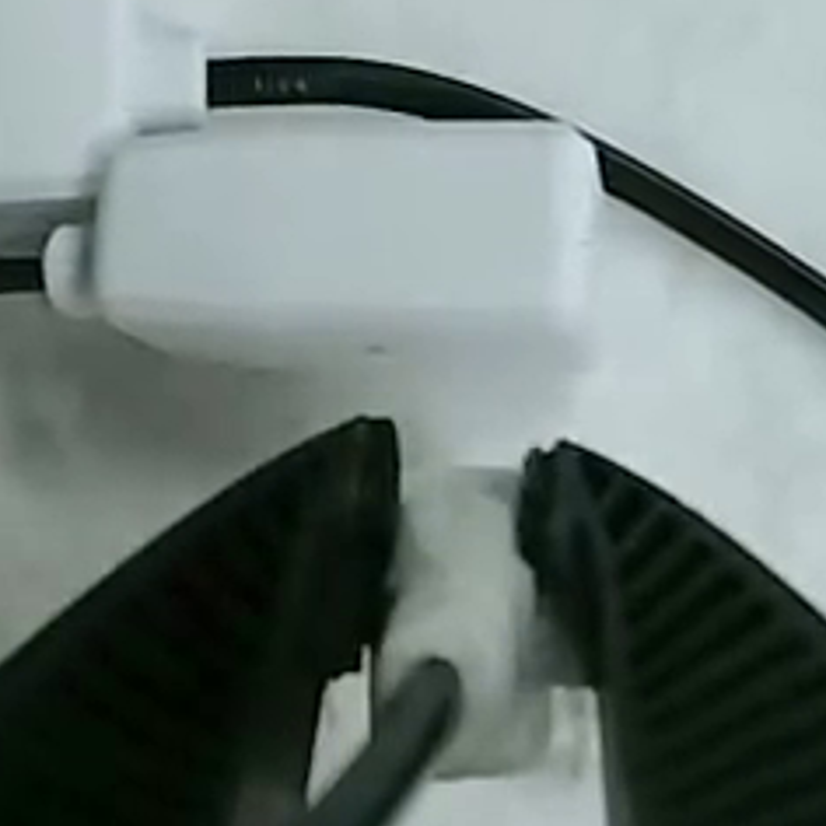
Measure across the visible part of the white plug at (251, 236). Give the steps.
Actual size ≈ 5.5 cm
Edge pixels: (54, 236), (589, 236)
Size in pixels = 589 - 54 = 535 px
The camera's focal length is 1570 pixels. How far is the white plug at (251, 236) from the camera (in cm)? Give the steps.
Distance from the camera = focal length · actual size / size in pixels = 1570 · 5.5 / 535 = 16.1 cm
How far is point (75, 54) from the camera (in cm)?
16.2
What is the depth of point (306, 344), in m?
0.15
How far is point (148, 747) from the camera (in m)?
0.10
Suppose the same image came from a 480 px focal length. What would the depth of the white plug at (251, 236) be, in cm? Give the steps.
Distance from the camera = focal length · actual size / size in pixels = 480 · 5.5 / 535 = 4.9 cm
